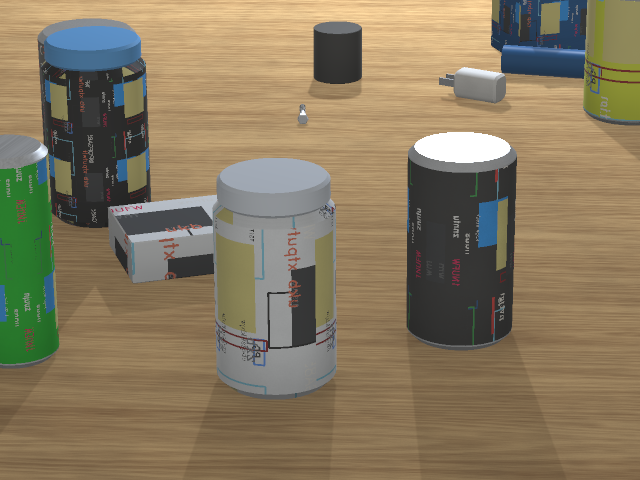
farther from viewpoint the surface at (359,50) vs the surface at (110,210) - the surface at (359,50)
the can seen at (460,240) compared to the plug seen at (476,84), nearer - the can
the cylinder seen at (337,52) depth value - 1.78 m
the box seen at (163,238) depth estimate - 1.36 m
